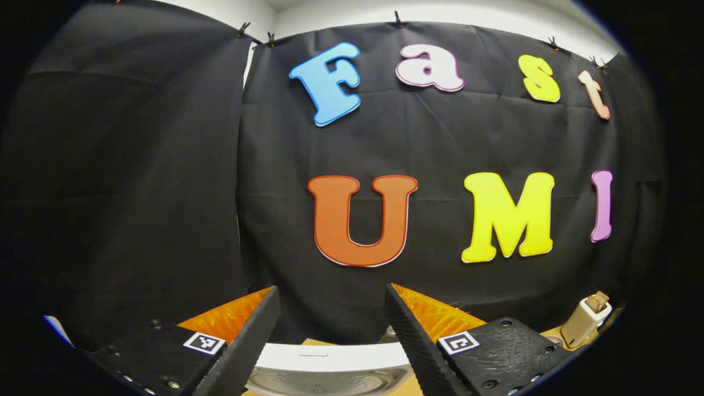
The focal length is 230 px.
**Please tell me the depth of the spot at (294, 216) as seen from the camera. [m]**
About 0.636 metres.

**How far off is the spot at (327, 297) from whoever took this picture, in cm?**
About 58.8 centimetres.

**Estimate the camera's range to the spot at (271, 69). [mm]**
About 680 millimetres.

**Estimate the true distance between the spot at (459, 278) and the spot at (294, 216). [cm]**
About 51.2 centimetres.

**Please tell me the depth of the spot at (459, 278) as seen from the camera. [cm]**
About 52.4 centimetres.

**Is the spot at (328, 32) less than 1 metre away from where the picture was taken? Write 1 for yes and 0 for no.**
1

